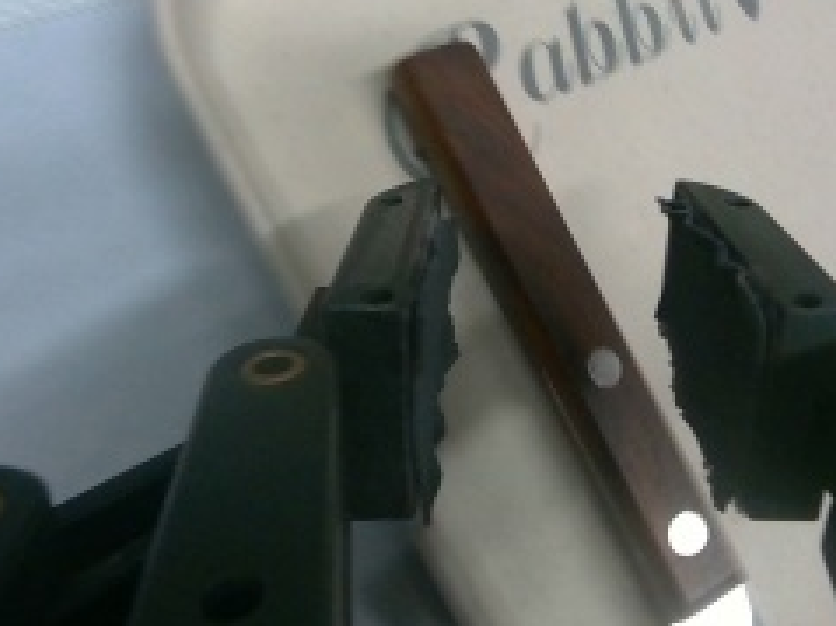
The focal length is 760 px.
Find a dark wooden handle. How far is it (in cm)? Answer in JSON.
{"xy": [452, 106], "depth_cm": 12.9}
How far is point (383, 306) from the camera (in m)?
0.074
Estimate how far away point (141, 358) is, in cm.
11.0
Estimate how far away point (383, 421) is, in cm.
7.6
